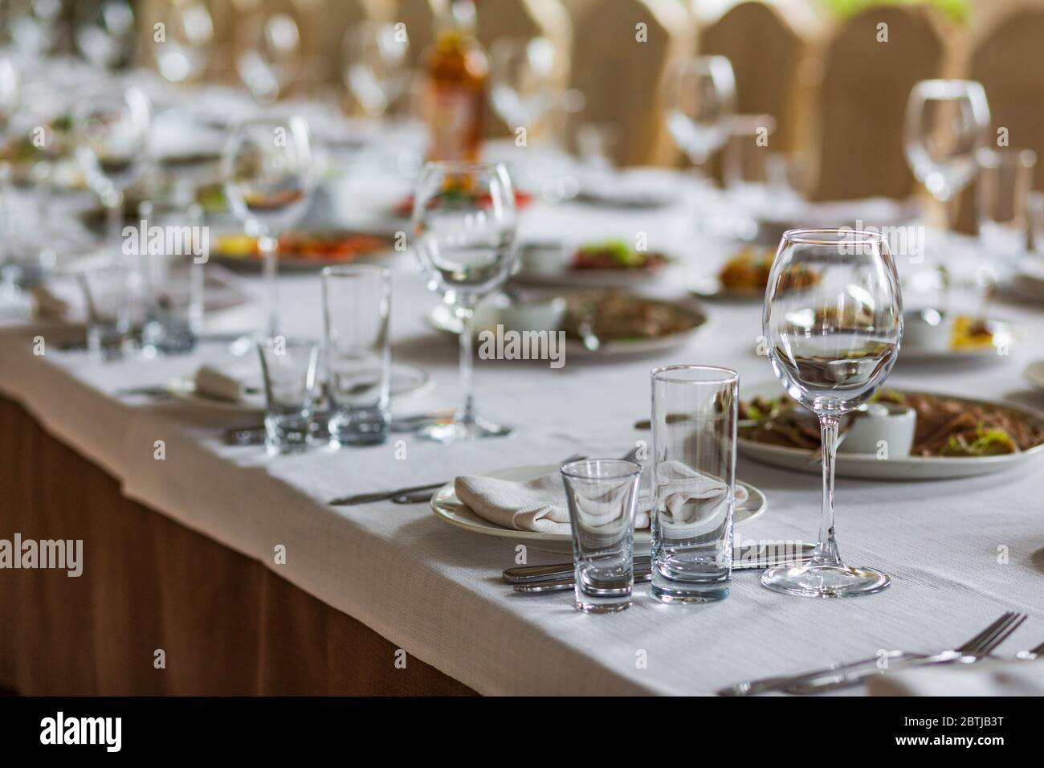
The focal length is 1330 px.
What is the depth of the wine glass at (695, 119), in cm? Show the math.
Edge pixels: (700, 55), (700, 169)
Actual size ≈ 21.8 cm
Apparent size = 169 - 55 = 114 px
Depth = focal length × actual size / apparent size = 1330 × 21.8 / 114 = 254.3 cm
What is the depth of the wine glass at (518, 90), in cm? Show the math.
Edge pixels: (512, 38), (512, 132)
Actual size ≈ 20.4 cm
Apparent size = 132 - 38 = 94 px
Depth = focal length × actual size / apparent size = 1330 × 20.4 / 94 = 288.6 cm
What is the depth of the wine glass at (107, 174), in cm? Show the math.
Edge pixels: (111, 89), (111, 244)
Actual size ≈ 22.7 cm
Apparent size = 244 - 89 = 155 px
Depth = focal length × actual size / apparent size = 1330 × 22.7 / 155 = 194.8 cm
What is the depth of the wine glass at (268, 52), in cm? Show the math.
Edge pixels: (283, 11), (260, 100)
Actual size ≈ 25.2 cm
Apparent size = √((283 - 260)² + (100 - 11)²) = 92 px
Depth = focal length × actual size / apparent size = 1330 × 25.2 / 92 = 364.3 cm
